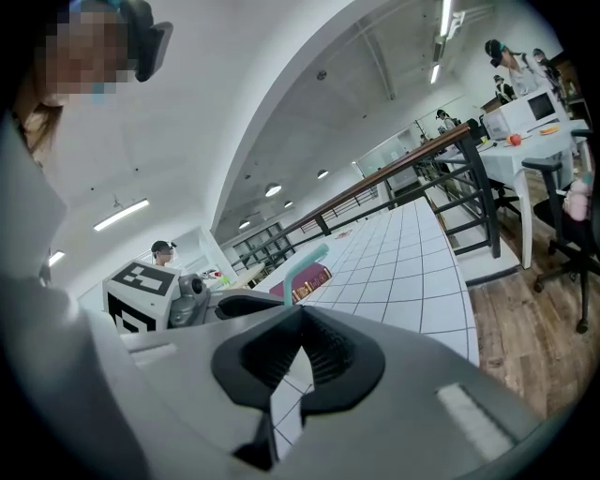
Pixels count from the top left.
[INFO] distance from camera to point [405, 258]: 0.32 meters.
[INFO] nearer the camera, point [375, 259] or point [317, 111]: Point [375, 259].
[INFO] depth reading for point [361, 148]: 4.96 meters.
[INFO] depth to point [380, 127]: 4.02 meters.
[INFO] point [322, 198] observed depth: 6.73 meters.
